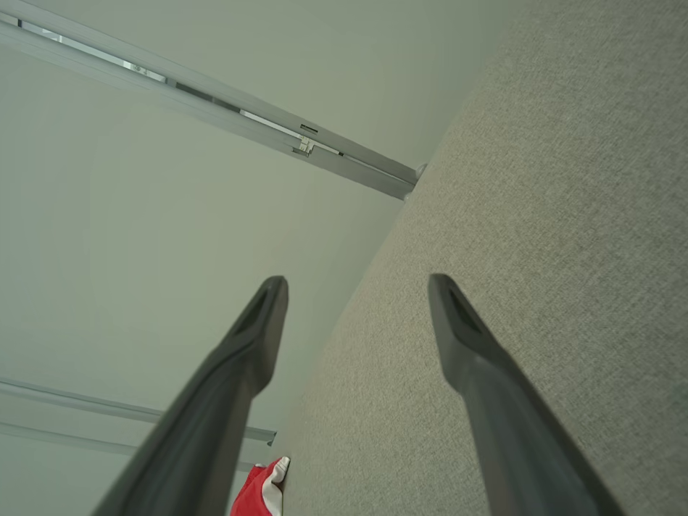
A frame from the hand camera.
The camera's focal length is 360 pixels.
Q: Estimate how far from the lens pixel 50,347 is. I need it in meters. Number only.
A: 0.889
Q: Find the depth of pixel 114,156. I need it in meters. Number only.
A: 0.669
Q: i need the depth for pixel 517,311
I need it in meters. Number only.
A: 0.204
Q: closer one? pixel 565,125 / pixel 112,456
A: pixel 565,125
